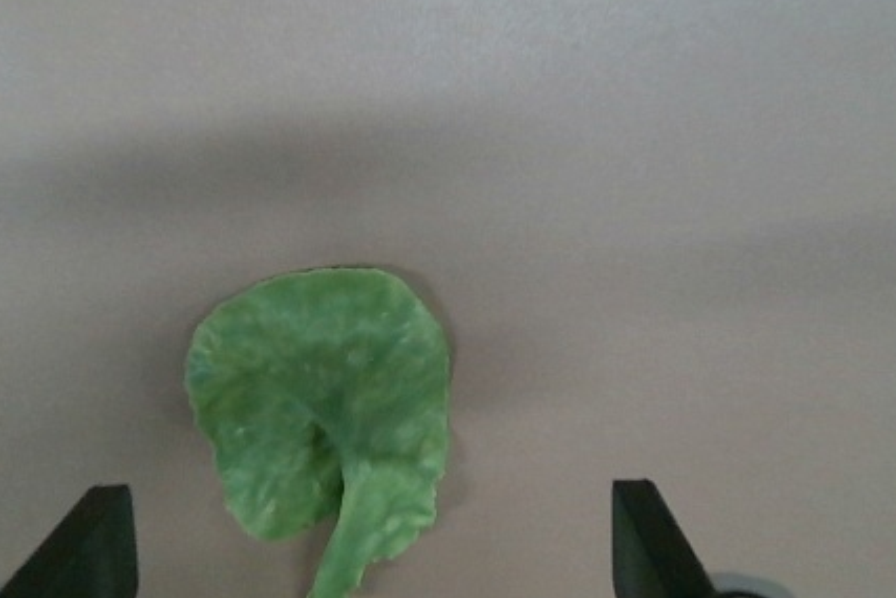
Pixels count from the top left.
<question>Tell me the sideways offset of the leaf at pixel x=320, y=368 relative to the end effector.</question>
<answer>left by 2.9 centimeters</answer>
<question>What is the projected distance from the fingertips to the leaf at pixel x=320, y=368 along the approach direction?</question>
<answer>13.8 centimeters</answer>
